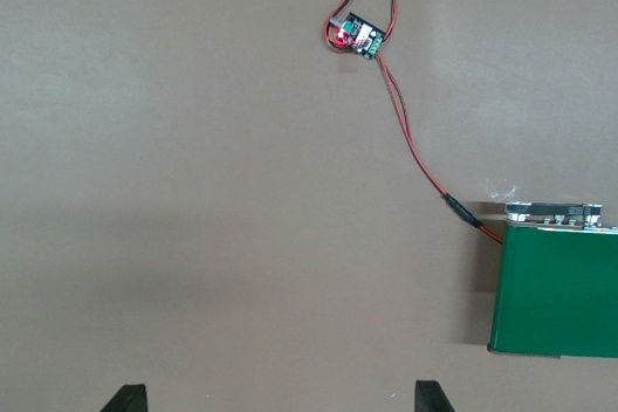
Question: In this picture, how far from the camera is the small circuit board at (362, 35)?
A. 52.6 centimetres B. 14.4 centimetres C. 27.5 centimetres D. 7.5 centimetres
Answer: A

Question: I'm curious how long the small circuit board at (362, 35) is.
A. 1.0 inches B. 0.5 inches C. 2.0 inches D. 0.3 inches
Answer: C

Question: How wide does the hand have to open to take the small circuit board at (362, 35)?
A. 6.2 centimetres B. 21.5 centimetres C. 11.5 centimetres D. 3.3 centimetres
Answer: D

